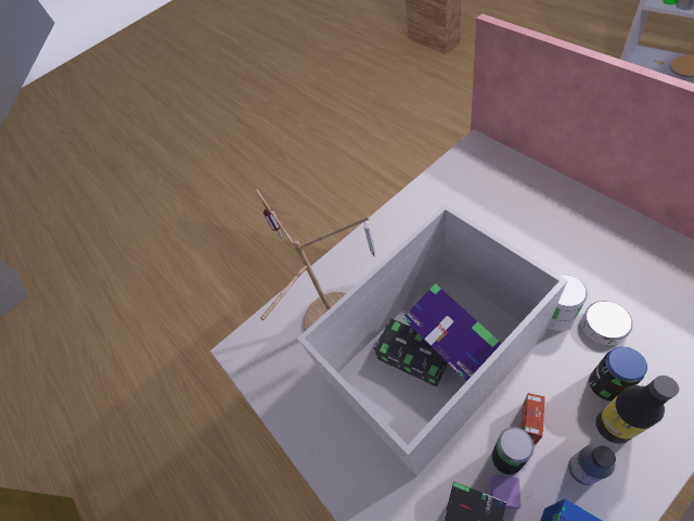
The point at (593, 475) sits 68 centimeters from the camera.
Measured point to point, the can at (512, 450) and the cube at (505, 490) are 10 centimeters apart.
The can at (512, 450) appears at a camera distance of 68 centimeters.
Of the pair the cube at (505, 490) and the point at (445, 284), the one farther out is the point at (445, 284).
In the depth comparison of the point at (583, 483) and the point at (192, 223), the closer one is the point at (583, 483).
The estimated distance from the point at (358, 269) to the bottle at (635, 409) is 61 centimeters.
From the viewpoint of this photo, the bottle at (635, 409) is 66 centimeters away.
